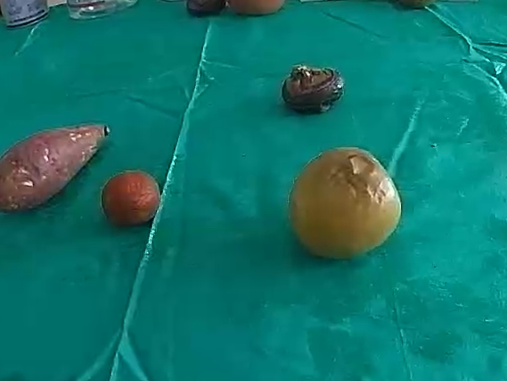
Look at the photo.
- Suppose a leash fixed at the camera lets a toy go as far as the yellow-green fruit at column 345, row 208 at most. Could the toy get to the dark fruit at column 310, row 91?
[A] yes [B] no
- B
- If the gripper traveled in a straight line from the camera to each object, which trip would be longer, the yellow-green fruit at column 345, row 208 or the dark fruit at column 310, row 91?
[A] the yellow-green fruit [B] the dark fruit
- B
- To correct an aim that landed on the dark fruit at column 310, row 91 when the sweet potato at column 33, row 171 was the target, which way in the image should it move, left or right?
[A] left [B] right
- A
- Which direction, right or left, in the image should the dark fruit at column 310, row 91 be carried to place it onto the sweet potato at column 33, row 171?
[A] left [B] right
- A
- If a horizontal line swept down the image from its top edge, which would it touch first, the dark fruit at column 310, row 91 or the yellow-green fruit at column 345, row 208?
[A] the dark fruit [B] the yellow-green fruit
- A
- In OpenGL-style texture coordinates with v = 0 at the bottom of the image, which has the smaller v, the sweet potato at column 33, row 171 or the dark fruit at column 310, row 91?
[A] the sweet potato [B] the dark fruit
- A
